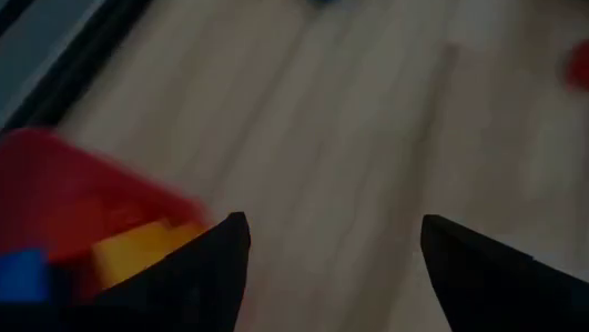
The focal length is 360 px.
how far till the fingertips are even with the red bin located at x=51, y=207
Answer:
10.4 cm.
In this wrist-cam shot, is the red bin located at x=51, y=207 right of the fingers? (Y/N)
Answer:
N.
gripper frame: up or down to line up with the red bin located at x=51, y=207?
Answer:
Down.
